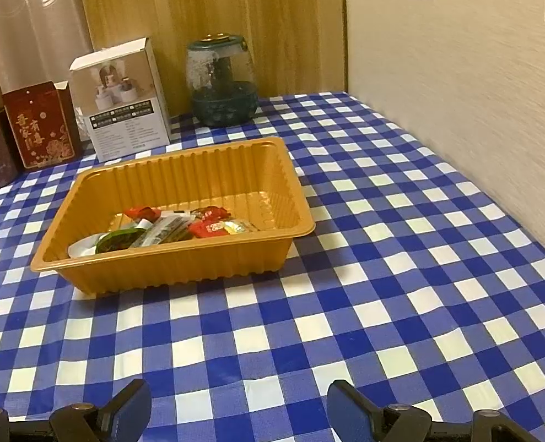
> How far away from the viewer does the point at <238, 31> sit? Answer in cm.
around 76.3 centimeters
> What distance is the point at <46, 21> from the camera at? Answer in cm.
around 130.6 centimeters
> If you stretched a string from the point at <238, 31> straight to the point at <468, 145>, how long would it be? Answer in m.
around 0.488 meters
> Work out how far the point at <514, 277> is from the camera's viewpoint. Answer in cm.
around 37.9 centimeters
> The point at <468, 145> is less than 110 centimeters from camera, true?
yes
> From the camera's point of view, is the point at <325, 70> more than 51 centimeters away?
yes
